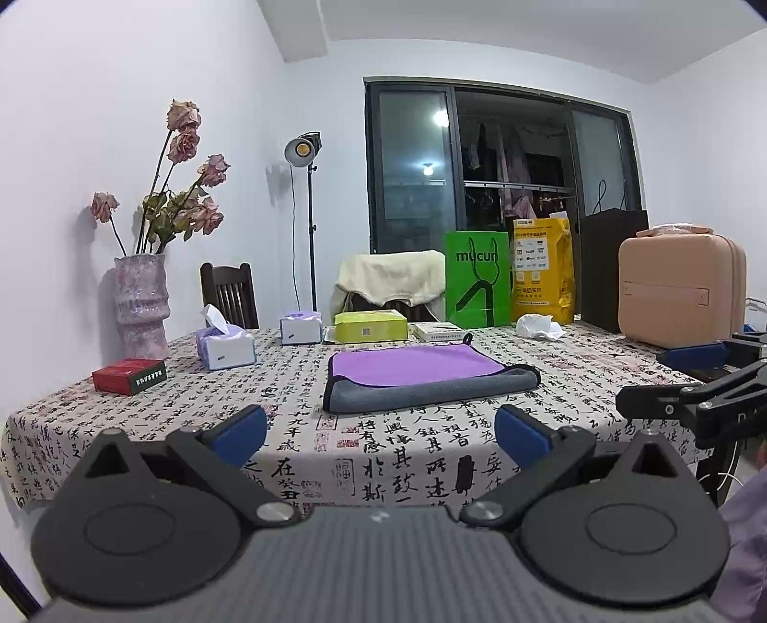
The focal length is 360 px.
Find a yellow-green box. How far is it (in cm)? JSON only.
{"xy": [372, 326], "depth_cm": 84.6}
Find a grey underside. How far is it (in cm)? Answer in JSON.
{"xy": [424, 395], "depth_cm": 44.6}
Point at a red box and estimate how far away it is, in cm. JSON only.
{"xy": [128, 376], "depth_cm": 46.6}
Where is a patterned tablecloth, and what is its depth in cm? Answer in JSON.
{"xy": [432, 451], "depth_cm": 33.2}
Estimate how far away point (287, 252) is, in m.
2.142
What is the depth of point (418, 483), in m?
0.333
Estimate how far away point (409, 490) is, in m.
0.333
